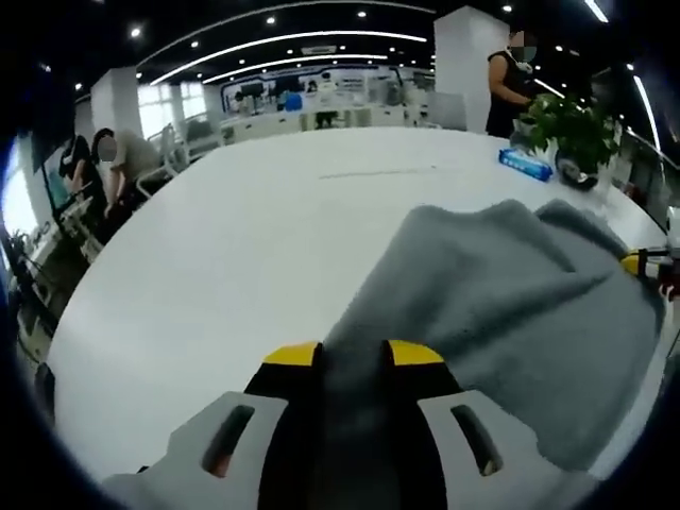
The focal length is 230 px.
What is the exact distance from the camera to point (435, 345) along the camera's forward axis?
0.113 m

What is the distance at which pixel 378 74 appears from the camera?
15.397 feet

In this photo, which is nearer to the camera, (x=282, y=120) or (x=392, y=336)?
(x=392, y=336)

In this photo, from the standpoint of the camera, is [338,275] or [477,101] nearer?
[338,275]

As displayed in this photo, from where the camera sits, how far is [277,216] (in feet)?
0.911

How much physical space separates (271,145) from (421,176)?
54.0cm

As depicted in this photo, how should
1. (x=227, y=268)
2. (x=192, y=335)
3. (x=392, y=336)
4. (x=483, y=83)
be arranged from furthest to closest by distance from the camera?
(x=483, y=83) → (x=227, y=268) → (x=192, y=335) → (x=392, y=336)

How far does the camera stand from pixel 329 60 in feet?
14.213

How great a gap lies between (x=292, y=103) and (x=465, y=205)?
2987 millimetres

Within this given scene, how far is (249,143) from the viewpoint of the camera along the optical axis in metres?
0.747

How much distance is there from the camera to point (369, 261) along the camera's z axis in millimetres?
204

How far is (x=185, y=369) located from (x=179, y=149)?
2.479 m

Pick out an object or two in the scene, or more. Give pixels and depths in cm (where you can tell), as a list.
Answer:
- blue packet (526,165): 43.4 cm
- white counter (234,234): 25.0 cm
- potted plant (574,128)
- grey towel (498,309)

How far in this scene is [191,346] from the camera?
0.131m

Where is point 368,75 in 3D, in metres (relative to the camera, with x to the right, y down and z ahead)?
(0.491, -4.497, 4.658)

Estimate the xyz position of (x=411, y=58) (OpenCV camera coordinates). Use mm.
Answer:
(1668, -5045, 4291)

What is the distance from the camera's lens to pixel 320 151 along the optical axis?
0.538m

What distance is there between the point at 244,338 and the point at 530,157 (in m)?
0.768
